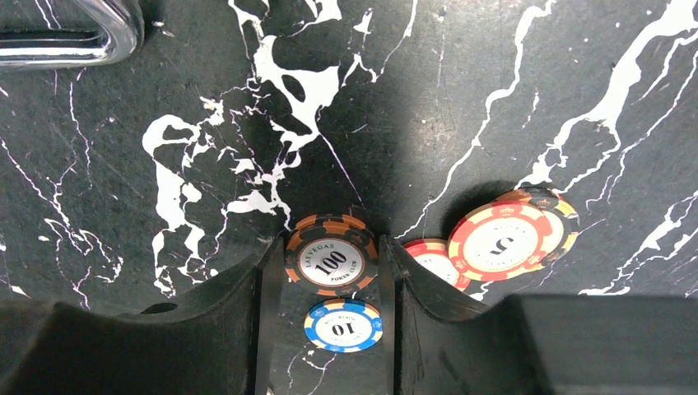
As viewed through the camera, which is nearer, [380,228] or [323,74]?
[323,74]

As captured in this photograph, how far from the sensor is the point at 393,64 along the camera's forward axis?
110 mm

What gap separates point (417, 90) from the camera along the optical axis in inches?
4.52

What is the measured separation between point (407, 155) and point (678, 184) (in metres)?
0.10

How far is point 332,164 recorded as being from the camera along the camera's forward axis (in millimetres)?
130

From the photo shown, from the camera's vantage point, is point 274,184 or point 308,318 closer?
point 274,184

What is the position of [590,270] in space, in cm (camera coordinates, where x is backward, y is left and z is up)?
(-15.9, -10.9, -3.1)

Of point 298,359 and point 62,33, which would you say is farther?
point 298,359

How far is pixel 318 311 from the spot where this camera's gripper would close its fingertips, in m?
0.04

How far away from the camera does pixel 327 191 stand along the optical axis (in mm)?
137

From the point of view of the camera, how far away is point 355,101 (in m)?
0.12

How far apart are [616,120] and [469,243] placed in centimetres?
6.5

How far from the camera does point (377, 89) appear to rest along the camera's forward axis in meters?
0.12

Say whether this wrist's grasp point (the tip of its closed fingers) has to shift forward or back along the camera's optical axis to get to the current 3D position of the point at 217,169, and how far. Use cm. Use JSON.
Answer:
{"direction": "back", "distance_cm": 1.8}

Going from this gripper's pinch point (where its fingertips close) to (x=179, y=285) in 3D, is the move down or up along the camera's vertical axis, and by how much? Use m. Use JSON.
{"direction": "down", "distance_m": 0.022}

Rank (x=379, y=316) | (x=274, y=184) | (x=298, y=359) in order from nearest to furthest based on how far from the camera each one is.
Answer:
(x=379, y=316)
(x=274, y=184)
(x=298, y=359)

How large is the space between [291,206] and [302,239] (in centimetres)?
1.3

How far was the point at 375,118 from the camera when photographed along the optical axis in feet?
0.40

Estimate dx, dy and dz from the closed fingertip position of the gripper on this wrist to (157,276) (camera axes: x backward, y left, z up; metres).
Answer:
(-0.014, 0.081, -0.017)

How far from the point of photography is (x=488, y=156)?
5.04 inches

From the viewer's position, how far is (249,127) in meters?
0.12

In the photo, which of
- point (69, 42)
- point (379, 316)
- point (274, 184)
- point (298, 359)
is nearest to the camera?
point (379, 316)

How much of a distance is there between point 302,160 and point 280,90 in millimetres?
26

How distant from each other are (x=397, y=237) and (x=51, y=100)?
0.13 m

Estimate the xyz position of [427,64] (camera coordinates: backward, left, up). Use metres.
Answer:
(-0.110, -0.024, 0.042)

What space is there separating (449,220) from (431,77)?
59mm

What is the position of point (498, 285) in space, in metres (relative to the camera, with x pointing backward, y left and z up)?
(-0.165, -0.069, -0.039)
